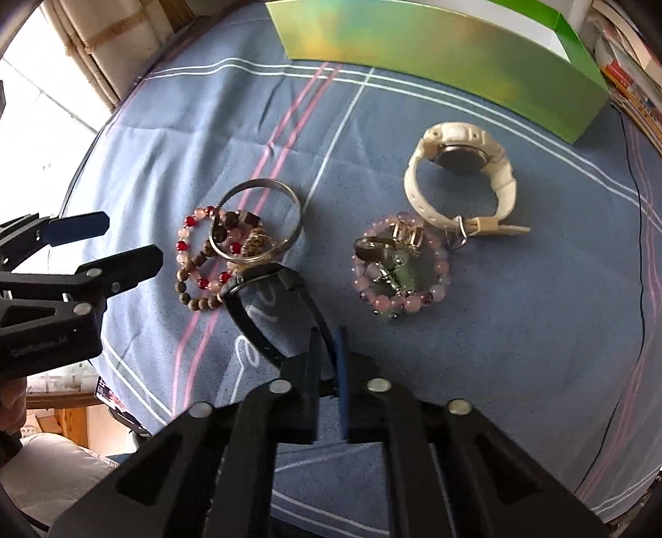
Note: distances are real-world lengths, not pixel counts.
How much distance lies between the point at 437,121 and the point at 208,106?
8.19 inches

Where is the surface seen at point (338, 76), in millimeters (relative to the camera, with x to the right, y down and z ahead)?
(7, -164, 180)

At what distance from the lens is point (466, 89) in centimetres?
15.4

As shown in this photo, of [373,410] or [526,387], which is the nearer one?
[373,410]

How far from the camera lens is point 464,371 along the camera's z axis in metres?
0.122

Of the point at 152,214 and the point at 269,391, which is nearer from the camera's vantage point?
the point at 269,391

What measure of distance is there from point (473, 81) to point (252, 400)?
9.44 inches

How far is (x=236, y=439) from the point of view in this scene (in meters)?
0.054

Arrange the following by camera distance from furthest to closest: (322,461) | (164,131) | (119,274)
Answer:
1. (164,131)
2. (322,461)
3. (119,274)

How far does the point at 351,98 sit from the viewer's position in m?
0.172

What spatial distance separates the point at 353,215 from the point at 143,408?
22.0 centimetres

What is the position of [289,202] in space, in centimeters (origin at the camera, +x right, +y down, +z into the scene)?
(-2.6, -4.2, 16.1)

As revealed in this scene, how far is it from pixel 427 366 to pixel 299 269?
91 millimetres

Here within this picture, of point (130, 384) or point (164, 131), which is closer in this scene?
point (130, 384)

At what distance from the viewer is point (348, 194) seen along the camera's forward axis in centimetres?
15.5

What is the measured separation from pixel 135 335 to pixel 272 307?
128 millimetres

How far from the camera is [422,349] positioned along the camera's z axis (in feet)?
0.425

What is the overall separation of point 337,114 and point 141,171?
0.657 ft

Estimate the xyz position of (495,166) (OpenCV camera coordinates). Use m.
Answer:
(0.094, -0.058, 0.119)

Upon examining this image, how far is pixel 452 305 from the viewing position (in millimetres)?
131

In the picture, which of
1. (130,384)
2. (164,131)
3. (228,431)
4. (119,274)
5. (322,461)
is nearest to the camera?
(228,431)

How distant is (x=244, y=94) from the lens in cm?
19.5

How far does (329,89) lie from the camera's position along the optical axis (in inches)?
7.01
